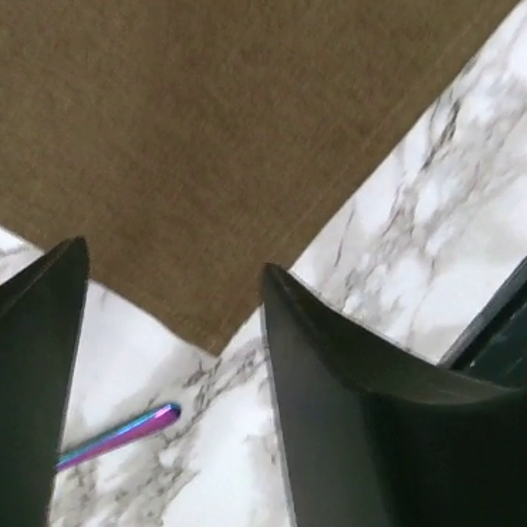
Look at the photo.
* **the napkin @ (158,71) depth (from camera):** 21.5 centimeters
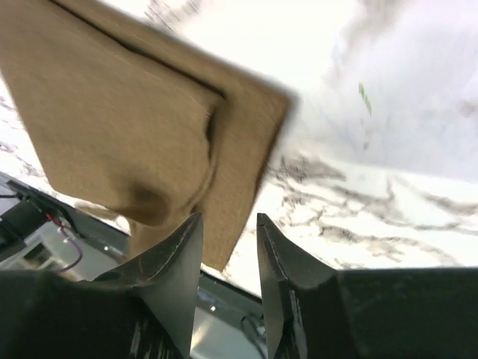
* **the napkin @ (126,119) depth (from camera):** 23.1 centimeters
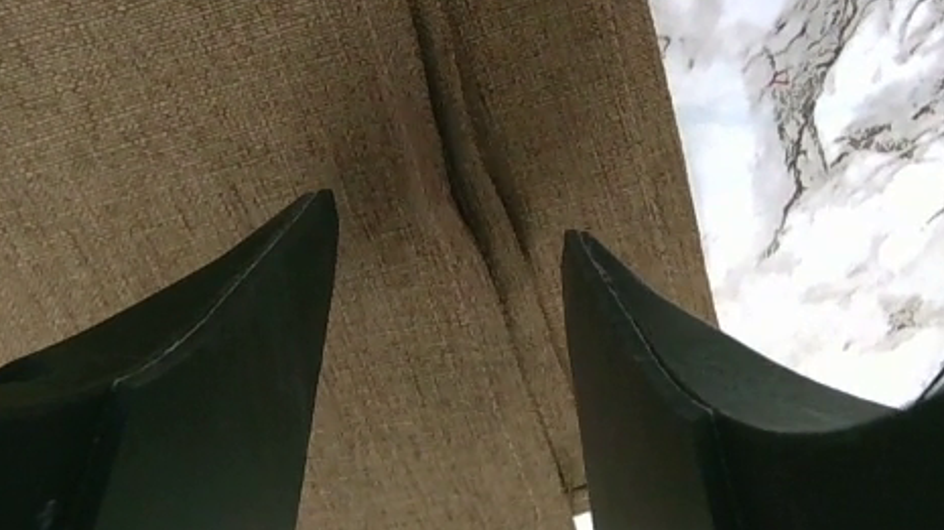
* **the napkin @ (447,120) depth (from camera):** 16.0 centimeters
